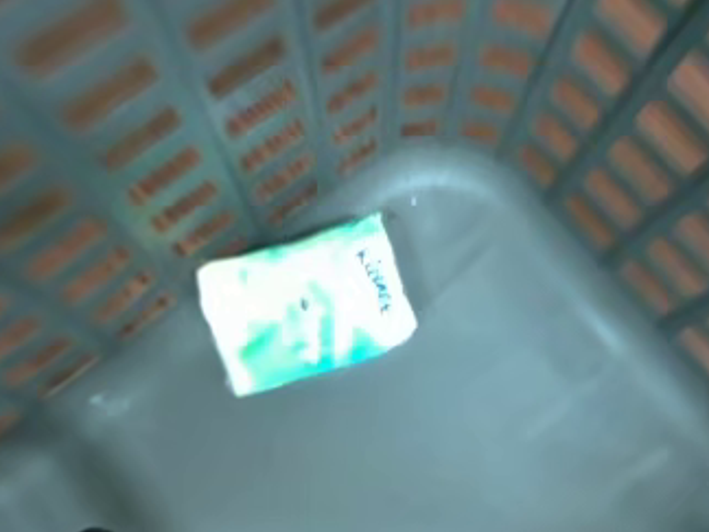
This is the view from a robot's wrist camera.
- If someone dragged the grey gridded bin at (20, 112) to the teal packet, would that drag bring the object closer to the camera or farther from it?
- Farther
- Someone wants to drag the teal packet to the grey gridded bin at (20, 112). Do they drag it right or left in the picture?
- Left
- Is the teal packet narrower than 100mm or not?
- Yes
- The teal packet remains still. In the picture, must the grey gridded bin at (20, 112) travel down or up to get to it?
- Down
